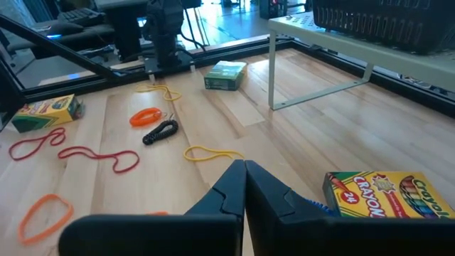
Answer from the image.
The end effector points straight at the yellow-and-green crayon box at x=387, y=195 after shifting 14.6 cm right and 8.2 cm down.
Measured along the approach axis, the fingertips are short of the yellow-and-green crayon box at x=387, y=195 by 8.8 cm.
